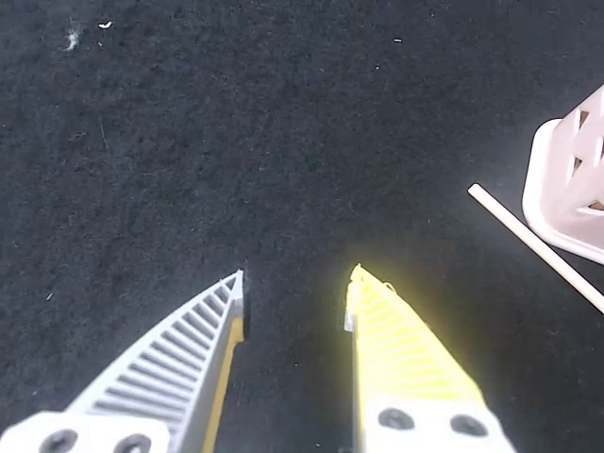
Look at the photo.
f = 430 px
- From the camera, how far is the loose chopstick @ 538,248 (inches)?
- 7.9 in
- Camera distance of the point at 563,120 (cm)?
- 20.7 cm
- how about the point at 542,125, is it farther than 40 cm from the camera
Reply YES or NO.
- NO
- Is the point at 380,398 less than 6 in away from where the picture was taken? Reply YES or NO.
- YES
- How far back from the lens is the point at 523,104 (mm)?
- 231 mm
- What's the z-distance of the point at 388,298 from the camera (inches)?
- 4.8 in
